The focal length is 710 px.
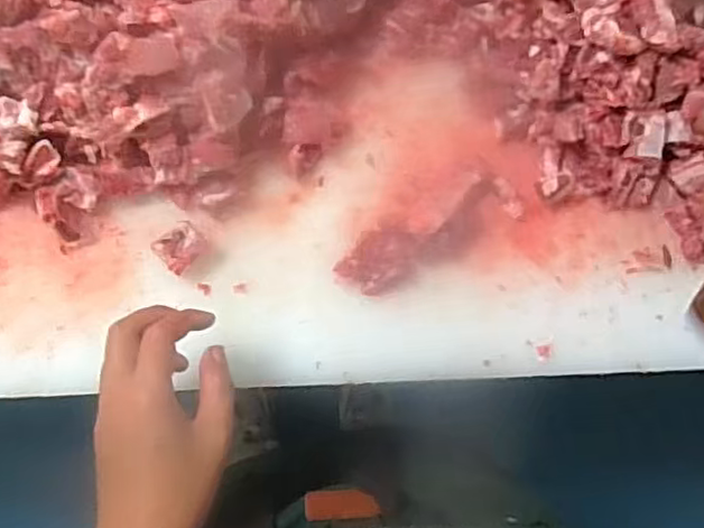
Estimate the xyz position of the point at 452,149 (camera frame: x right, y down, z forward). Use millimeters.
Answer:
(85, -97, 608)

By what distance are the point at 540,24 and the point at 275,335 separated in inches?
12.99

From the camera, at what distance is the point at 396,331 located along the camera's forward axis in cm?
57.4

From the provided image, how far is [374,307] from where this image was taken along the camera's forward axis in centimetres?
57.4

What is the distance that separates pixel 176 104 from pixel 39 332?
7.79 inches

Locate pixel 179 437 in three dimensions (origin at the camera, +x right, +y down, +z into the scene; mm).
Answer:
(-102, 103, 415)

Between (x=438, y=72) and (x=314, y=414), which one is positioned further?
(x=314, y=414)

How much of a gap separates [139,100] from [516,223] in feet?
1.045

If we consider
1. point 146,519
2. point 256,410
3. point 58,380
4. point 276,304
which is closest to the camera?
point 146,519

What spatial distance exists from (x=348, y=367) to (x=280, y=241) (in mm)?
114

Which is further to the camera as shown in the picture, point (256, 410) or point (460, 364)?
point (256, 410)

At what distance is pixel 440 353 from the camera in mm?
575

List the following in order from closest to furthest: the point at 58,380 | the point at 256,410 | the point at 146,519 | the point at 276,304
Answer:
the point at 146,519
the point at 58,380
the point at 276,304
the point at 256,410

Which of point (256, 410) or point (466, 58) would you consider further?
point (256, 410)

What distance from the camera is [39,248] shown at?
51.7cm

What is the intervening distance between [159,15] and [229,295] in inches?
8.34

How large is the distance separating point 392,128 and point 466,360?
20.2 cm

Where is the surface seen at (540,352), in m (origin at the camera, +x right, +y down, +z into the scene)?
(0.154, 0.073, 0.591)

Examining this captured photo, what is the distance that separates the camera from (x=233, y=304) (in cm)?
55.1

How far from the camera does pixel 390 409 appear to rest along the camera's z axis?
1257 mm

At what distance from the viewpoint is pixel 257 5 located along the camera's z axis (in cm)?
51.2

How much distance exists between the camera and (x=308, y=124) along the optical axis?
561mm

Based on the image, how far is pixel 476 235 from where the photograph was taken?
0.591 metres
